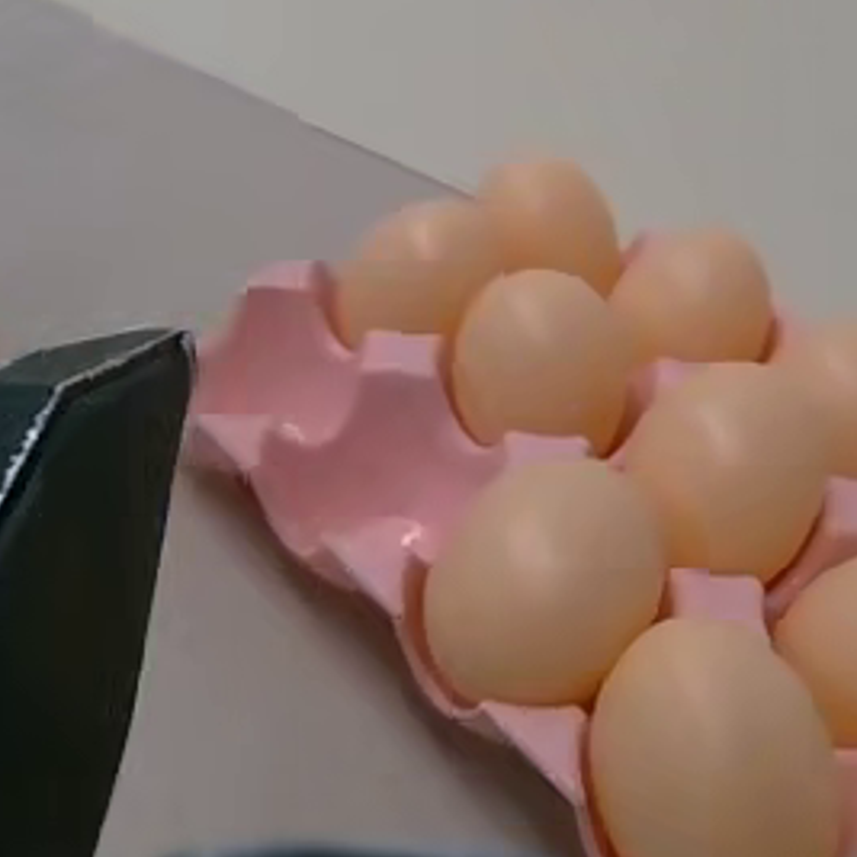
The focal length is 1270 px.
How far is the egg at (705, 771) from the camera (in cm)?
20.0
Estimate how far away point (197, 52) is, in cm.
46.1
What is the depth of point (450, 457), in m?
0.269
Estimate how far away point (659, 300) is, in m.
0.299
